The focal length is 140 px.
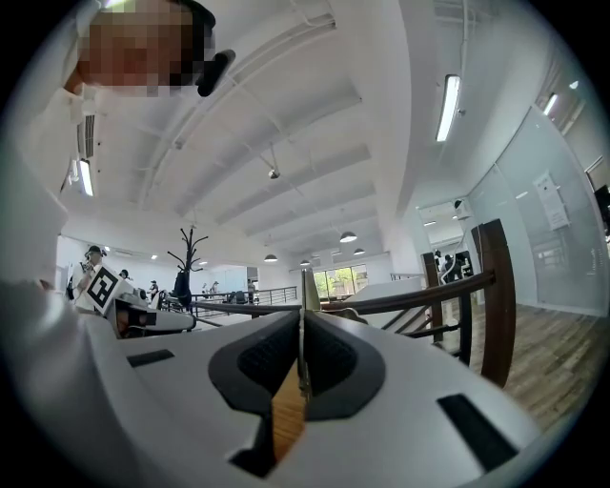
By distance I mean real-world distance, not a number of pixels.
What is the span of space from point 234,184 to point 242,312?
10.657ft

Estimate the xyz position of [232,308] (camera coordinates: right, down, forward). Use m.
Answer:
(-0.655, 0.589, 1.141)

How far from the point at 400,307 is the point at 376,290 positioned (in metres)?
1.48

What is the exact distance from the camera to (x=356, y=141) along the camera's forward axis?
2541 mm

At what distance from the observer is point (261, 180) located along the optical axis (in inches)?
132.75

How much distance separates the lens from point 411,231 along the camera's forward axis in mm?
2663

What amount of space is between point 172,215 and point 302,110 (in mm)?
4700

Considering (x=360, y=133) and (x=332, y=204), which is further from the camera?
(x=332, y=204)

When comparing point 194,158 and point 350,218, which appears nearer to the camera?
point 194,158

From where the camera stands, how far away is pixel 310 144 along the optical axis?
254.8 cm

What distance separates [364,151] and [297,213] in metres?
2.82

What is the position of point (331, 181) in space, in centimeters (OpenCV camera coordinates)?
(67.2, -159.8, 360.4)

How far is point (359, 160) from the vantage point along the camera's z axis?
2871 millimetres

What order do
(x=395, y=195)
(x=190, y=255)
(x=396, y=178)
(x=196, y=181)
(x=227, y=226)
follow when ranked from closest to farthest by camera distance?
(x=190, y=255)
(x=396, y=178)
(x=395, y=195)
(x=196, y=181)
(x=227, y=226)

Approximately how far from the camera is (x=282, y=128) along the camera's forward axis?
80.19 inches

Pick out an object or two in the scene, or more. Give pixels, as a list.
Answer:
- strip (303, 291)

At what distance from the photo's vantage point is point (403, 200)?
1.98 metres

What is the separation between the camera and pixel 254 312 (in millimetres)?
1053
